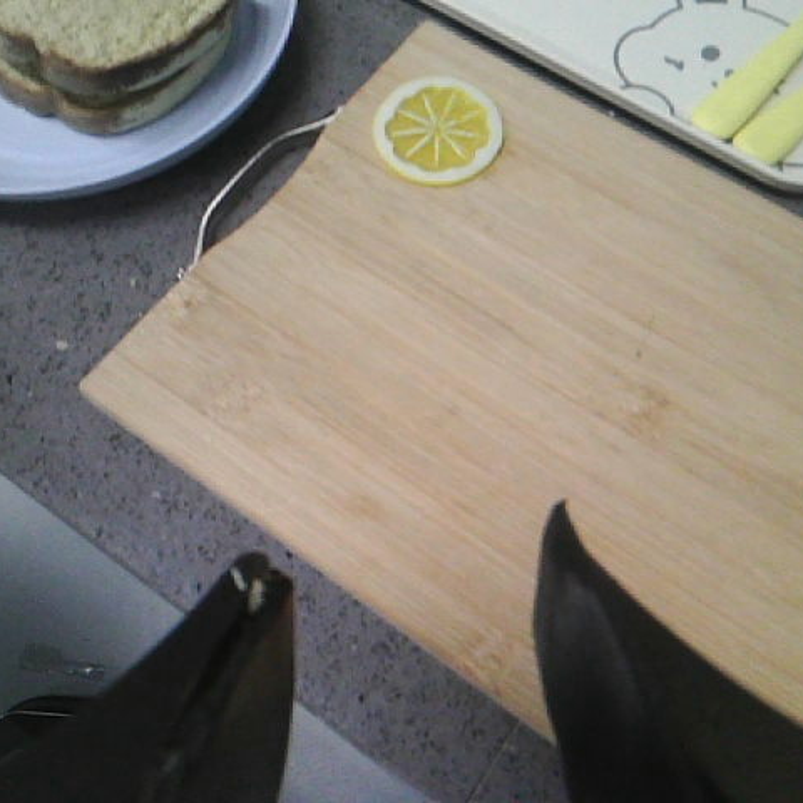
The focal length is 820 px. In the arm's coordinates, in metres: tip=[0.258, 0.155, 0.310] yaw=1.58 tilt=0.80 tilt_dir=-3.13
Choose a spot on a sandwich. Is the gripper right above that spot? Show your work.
Sandwich: at (106, 66)
Spot straight below the gripper: (414, 710)
Offset right in the picture ≈ -0.123 m
Offset up in the picture ≈ 0.248 m
Picture right, in the arm's axes = (cos(yaw), sin(yaw)) = (cos(1.58), sin(1.58)) = (-0.009, 1.000)
Picture up, in the arm's axes = (-sin(yaw), cos(yaw)) = (-1.000, -0.009)
Move = offset right · picture right + offset up · picture up = -0.123 · (-0.009, 1.000) + 0.248 · (-1.000, -0.009) = (-0.247, -0.125) m
New position = tip + move = (0.258, 0.155) + (-0.247, -0.125) = (0.011, 0.030) m
Distance to move = √((-0.247)² + (-0.125)²) = 0.277 m
Lined up (within 0.02 m)? 0.277 ≥ 0.02, so no
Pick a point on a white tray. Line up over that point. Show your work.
White tray: at (653, 57)
Spot straight below the gripper: (414, 710)
Offset right in the picture ≈ 0.123 m
Offset up in the picture ≈ 0.295 m
Picture right, in the arm's axes = (cos(yaw), sin(yaw)) = (cos(1.58), sin(1.58)) = (-0.009, 1.000)
Picture up, in the arm's axes = (-sin(yaw), cos(yaw)) = (-1.000, -0.009)
Move = offset right · picture right + offset up · picture up = 0.123 · (-0.009, 1.000) + 0.295 · (-1.000, -0.009) = (-0.296, 0.120) m
New position = tip + move = (0.258, 0.155) + (-0.296, 0.120) = (-0.038, 0.275) m
Distance to move = √((-0.296)² + 0.120²) = 0.319 m
Lined up to begin with (within 0.02 m)? 0.319 ≥ 0.02, so no
